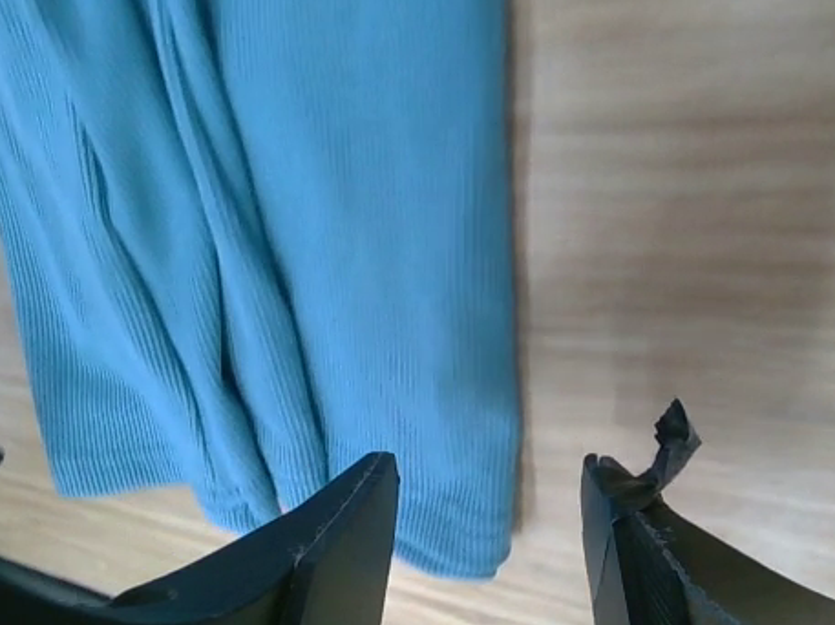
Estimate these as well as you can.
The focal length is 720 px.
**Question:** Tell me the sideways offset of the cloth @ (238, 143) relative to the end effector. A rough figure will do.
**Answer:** 2 inches left

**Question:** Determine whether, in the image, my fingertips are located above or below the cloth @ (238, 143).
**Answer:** below

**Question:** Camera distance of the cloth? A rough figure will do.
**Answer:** 7 inches

